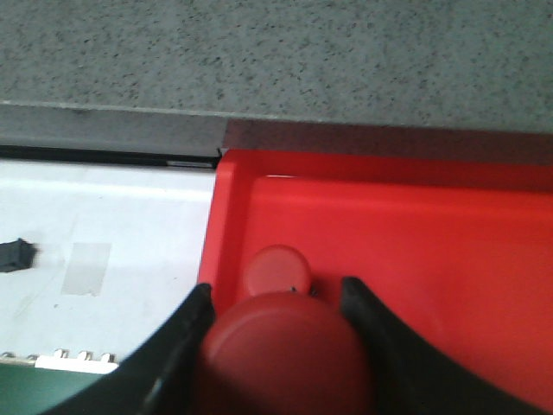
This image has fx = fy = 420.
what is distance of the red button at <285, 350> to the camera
about 3 inches

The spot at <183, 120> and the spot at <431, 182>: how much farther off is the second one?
about 2 inches

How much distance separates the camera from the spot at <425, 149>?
about 11 inches

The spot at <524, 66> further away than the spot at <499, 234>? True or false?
false

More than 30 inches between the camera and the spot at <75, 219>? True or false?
false

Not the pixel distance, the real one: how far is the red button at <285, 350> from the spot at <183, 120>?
about 9 inches

